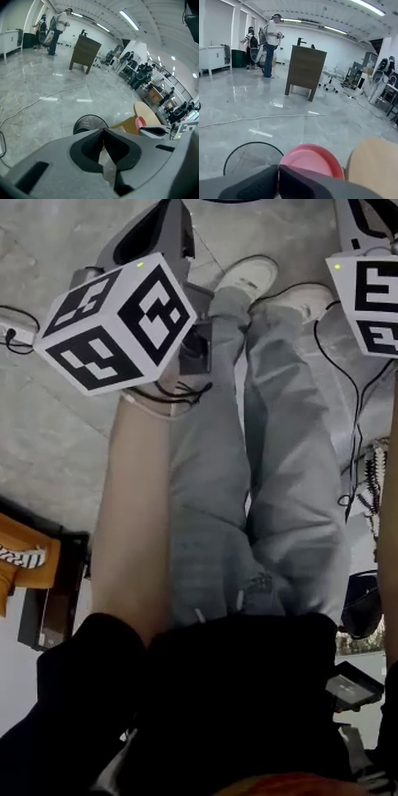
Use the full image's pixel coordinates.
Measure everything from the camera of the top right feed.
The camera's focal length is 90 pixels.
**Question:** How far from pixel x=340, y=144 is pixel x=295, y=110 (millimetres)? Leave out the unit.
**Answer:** 624

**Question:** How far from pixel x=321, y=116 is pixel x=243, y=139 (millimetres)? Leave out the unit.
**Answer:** 951

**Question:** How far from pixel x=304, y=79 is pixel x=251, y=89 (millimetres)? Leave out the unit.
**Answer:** 878

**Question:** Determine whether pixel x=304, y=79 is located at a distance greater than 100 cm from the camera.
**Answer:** Yes

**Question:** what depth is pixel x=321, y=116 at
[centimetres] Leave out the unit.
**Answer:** 121.4

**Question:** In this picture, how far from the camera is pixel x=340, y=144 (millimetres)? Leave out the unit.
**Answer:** 832

